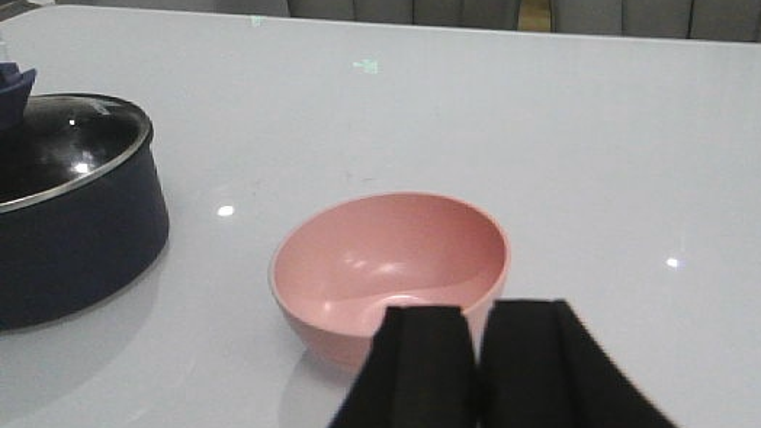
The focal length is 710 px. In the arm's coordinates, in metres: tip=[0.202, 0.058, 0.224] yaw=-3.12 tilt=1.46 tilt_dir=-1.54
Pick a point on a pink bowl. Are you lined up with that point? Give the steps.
Pink bowl: pixel (372, 254)
Where the gripper would land if lowered straight down: (478, 358)
Offset right in the picture ≈ -0.073 m
Offset up in the picture ≈ 0.288 m
Picture right, in the arm's axes = (cos(yaw), sin(yaw)) = (cos(-3.12), sin(-3.12)) = (-1.000, -0.022)
Picture up, in the arm's axes = (-sin(yaw), cos(yaw)) = (0.022, -1.000)
Move = offset right × picture right + offset up × picture up = -0.073 × (-1.000, -0.022) + 0.288 × (0.022, -1.000) = (0.079, -0.286) m
New position = tip + move = (0.202, 0.058) + (0.079, -0.286) = (0.281, -0.228) m
Length of the move = √(0.079² + (-0.286)²) = 0.297 m
Lined up (within 0.02 m)? 0.297 ≥ 0.02, so no
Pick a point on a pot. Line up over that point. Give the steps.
Pot: pixel (82, 200)
Where the gripper would land if lowered straight down: (478, 358)
Offset right in the picture ≈ -0.240 m
Offset up in the picture ≈ 0.284 m
Picture right, in the arm's axes = (cos(yaw), sin(yaw)) = (cos(-3.12), sin(-3.12)) = (-1.000, -0.022)
Picture up, in the arm's axes = (-sin(yaw), cos(yaw)) = (0.022, -1.000)
Move = offset right × picture right + offset up × picture up = -0.240 × (-1.000, -0.022) + 0.284 × (0.022, -1.000) = (0.246, -0.279) m
New position = tip + move = (0.202, 0.058) + (0.246, -0.279) = (0.448, -0.221) m
Length of the move = √(0.246² + (-0.279)²) = 0.372 m
Already lined up (within 0.02 m)? 0.372 ≥ 0.02, so no
